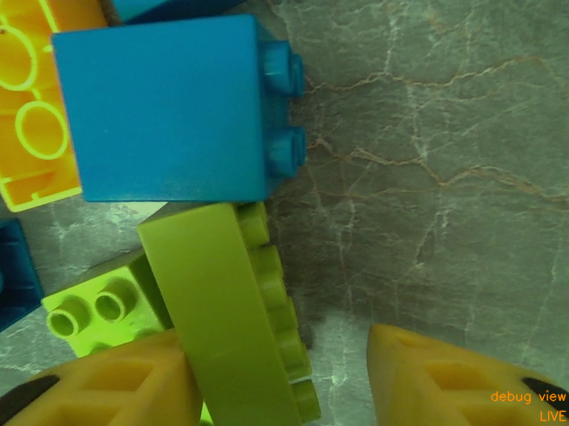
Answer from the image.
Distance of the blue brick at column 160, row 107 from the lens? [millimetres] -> Around 63 mm.
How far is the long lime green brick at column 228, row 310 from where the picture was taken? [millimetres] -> The long lime green brick at column 228, row 310 sits about 70 mm away.
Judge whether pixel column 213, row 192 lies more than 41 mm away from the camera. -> Yes.
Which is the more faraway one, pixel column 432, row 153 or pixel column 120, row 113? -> Pixel column 432, row 153 is further away.
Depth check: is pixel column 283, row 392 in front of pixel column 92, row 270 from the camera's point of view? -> Yes.
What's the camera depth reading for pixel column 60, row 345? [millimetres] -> Roughly 125 mm.
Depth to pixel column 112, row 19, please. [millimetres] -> 89 mm, roughly.
